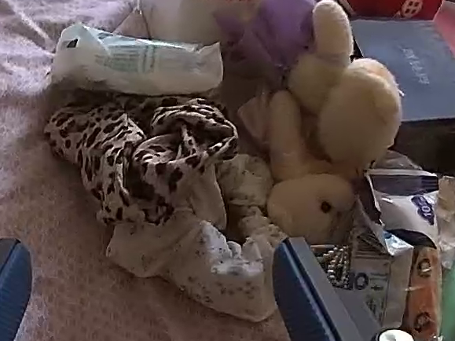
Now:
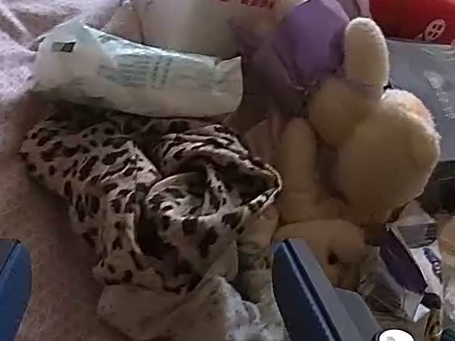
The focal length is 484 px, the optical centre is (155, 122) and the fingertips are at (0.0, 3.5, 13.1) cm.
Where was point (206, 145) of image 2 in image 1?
[182, 110]
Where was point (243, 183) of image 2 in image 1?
[210, 137]
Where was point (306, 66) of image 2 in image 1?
[283, 46]
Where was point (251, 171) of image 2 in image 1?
[213, 126]
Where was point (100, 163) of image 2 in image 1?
[101, 132]
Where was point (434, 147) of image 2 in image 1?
[394, 101]
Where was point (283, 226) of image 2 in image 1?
[276, 185]
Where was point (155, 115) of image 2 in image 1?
[149, 94]
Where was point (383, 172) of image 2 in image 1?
[355, 129]
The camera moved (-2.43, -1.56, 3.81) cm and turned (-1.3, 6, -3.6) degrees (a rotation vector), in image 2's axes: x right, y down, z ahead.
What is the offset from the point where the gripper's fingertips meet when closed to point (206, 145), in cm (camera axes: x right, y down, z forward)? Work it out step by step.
Same point in image 1: (182, 110)
Lens distortion: small
Corrected for the turn = (182, 110) rotated by (1.3, -6, 3.6) degrees = (132, 99)
Shift in x = 132 - 206 = -74 px
Pixels from centre = 132 - 155 = -23 px
Depth = (focal length * move right - pixels from centre * move ahead) / shift = (484 * (-2.43) - (-23) * 3.81) / (-74) = (-1176.12 - (-87.63)) / (-74) = -1088.49 / (-74) = 14.7 cm
Right of the camera = (x - centre x) * depth / focal length = (206 - 155) * 14.7 / 484 = 1.5 cm
Down from the camera = (y - centre y) * depth / focal length = (145 - 122) * 14.7 / 484 = 0.7 cm
From the fingertips = (right, down, depth) - fingertips = (1.5, 0.7, 14.7) - (0.0, 3.5, 13.1) = (1.5, -2.8, 1.6) cm
Between the fingers? no
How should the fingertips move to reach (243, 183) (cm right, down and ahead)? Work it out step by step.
Same point in image 1: (210, 137)
Lens distortion: small
Corrected for the turn = (210, 137) rotated by (1.3, -6, 3.6) degrees = (158, 128)
Shift in x = 158 - 243 = -85 px
Pixels from centre = 158 - 155 = 3 px
Depth = (focal length * move right - pixels from centre * move ahead) / shift = (484 * (-2.43) - 3 * 3.81) / (-85) = (-1176.12 - 11.43) / (-85) = -1187.55 / (-85) = 14.0 cm
Right of the camera = (x - centre x) * depth / focal length = (243 - 155) * 14.0 / 484 = 2.5 cm
Down from the camera = (y - centre y) * depth / focal length = (183 - 122) * 14.0 / 484 = 1.8 cm
From the fingertips = (right, down, depth) - fingertips = (2.5, 1.8, 14.0) - (0.0, 3.5, 13.1) = (2.5, -1.7, 0.9) cm
Between the fingers? maybe
